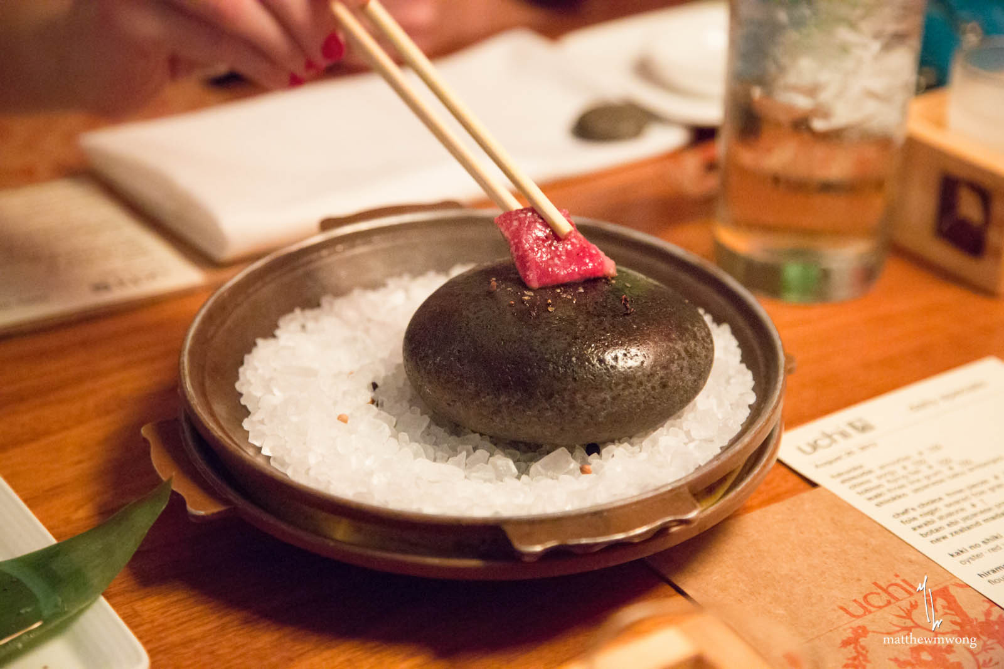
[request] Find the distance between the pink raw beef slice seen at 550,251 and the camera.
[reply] 0.461m
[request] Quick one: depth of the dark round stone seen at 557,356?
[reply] 0.433m
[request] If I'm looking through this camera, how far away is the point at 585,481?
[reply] 0.432m
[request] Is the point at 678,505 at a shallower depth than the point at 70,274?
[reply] Yes
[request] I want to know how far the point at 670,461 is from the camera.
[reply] 0.441m
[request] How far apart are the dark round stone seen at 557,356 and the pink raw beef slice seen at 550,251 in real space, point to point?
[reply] 0.044m
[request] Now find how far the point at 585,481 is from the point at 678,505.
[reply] 0.043m
